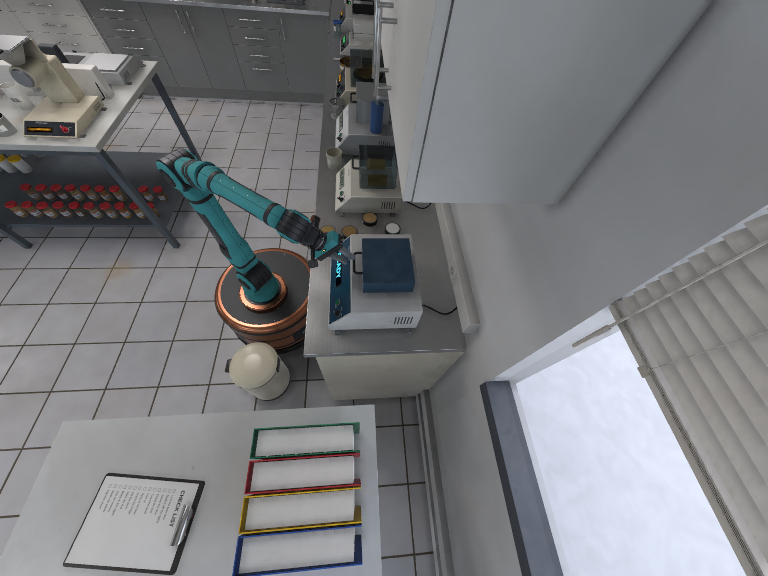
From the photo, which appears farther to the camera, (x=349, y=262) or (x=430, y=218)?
(x=430, y=218)

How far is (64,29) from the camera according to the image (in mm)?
2805

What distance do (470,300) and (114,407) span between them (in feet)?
6.98

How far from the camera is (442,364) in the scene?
4.226 feet

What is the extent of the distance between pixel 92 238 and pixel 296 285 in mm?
1935

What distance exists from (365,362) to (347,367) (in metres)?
0.10

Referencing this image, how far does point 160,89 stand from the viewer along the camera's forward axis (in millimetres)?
2162

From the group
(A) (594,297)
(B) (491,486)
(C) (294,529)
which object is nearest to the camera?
(A) (594,297)

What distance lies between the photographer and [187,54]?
303.2cm

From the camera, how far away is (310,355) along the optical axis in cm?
107.3

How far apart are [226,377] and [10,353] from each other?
4.453 ft

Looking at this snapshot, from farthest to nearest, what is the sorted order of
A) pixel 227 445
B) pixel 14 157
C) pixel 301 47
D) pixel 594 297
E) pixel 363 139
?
pixel 301 47 → pixel 14 157 → pixel 363 139 → pixel 227 445 → pixel 594 297

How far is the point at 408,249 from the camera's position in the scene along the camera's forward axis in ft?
3.54

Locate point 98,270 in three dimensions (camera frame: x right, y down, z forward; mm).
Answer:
(-2138, -131, 2182)

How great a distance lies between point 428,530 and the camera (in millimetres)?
1540

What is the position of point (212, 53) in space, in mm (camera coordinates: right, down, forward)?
(-1788, -2445, 3038)

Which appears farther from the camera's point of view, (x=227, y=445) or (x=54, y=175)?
(x=54, y=175)

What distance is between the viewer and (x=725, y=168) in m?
0.34

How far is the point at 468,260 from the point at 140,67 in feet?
8.57

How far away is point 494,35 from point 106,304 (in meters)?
2.72

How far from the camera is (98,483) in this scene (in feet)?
3.07

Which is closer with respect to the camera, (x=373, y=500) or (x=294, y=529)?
(x=294, y=529)

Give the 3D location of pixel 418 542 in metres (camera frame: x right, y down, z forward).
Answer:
(0.179, 1.320, 1.511)
